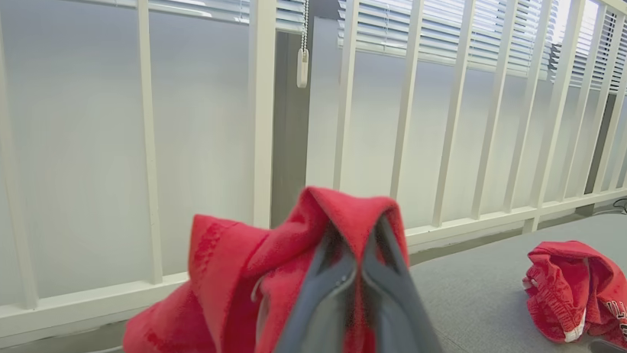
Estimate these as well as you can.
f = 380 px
Check which of pixel (420, 76) and pixel (33, 83) is farther from the camera.
pixel (420, 76)
I'm trying to figure out if pixel (409, 37) or pixel (529, 64) is closer to the camera. Which?
pixel (409, 37)
What's the distance to pixel (108, 336) from the camera position? No need to be exact.
83 cm
Pixel (388, 71): how much farther than pixel (21, 65)? No need to be exact.
37 cm
Roughly how far is pixel (21, 65) from pixel (33, 83) in the actual scene? No need to be exact.
4 cm
